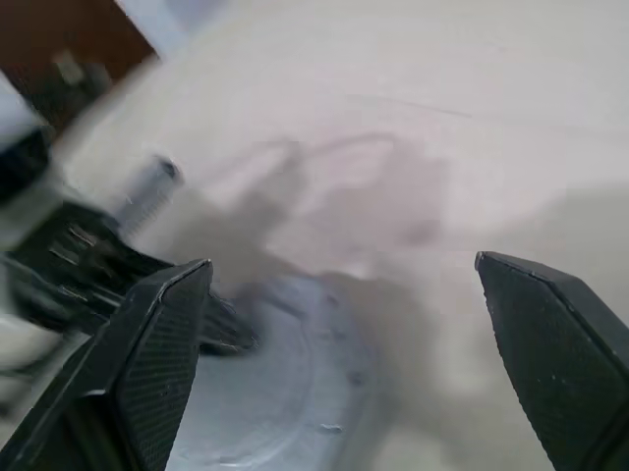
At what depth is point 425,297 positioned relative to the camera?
16.3cm

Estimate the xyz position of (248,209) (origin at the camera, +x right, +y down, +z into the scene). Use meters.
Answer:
(-0.041, -0.017, 0.258)

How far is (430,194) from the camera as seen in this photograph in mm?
197

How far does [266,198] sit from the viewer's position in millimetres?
256

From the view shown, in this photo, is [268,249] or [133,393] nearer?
[133,393]

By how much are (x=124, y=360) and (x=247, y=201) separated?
8.20 inches

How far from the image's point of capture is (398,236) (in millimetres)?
191

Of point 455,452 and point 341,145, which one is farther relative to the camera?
point 341,145

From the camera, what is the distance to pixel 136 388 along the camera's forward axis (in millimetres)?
61

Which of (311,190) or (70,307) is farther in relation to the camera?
(311,190)

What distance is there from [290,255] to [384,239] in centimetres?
5.3

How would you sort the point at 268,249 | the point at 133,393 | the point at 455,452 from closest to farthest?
the point at 133,393 → the point at 455,452 → the point at 268,249

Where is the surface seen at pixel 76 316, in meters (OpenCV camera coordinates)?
(-0.083, 0.029, 0.136)

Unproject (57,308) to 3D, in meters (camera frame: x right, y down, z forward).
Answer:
(-0.089, 0.026, 0.135)

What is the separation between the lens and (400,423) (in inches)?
5.40

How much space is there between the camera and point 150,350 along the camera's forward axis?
0.217ft

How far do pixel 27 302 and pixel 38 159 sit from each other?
52 millimetres

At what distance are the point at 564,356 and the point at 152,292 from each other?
0.07m

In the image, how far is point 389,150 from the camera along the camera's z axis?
23.0cm

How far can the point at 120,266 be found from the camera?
147 mm

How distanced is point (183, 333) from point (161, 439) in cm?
2.0

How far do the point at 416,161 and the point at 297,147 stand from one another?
0.09 m

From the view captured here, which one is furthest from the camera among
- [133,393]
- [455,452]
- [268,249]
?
[268,249]
